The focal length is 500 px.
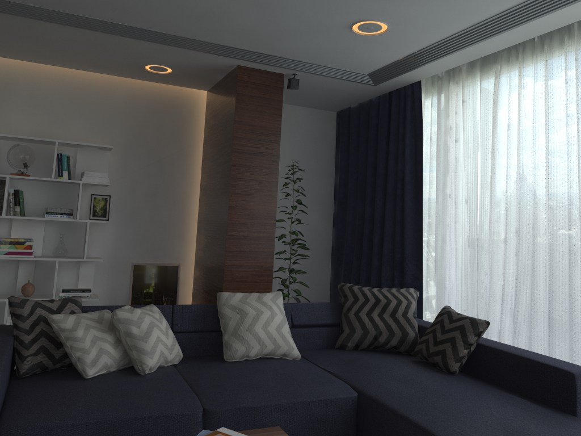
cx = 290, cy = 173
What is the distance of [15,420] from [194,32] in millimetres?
2731

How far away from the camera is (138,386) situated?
8.14 ft

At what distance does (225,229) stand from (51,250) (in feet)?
5.88

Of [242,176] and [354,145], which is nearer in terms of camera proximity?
[242,176]

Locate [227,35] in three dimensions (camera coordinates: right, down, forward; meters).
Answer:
(-0.48, -1.04, 3.80)

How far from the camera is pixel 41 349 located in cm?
259

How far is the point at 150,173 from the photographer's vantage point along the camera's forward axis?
5.23 metres

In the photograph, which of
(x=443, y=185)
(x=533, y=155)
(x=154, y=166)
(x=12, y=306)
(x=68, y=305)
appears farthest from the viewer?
(x=154, y=166)

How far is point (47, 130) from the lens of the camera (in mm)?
4857

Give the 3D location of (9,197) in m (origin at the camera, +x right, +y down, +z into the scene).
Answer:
(-2.51, 0.21, 4.49)

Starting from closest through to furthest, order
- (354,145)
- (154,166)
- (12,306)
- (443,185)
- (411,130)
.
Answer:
1. (12,306)
2. (443,185)
3. (411,130)
4. (154,166)
5. (354,145)

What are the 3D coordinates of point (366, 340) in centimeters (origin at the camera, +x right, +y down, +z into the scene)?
(52, 114, 341)

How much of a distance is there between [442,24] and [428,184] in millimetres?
1667

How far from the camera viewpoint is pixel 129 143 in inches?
203

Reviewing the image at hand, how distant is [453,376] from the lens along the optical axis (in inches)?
114

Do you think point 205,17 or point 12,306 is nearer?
point 12,306

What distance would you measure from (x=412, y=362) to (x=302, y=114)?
11.0ft

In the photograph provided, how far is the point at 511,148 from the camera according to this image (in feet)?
12.3

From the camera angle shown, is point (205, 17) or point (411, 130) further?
point (411, 130)

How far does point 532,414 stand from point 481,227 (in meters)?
1.75

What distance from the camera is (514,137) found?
3.76 m

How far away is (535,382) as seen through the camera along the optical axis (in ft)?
8.71

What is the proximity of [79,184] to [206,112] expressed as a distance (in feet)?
4.82
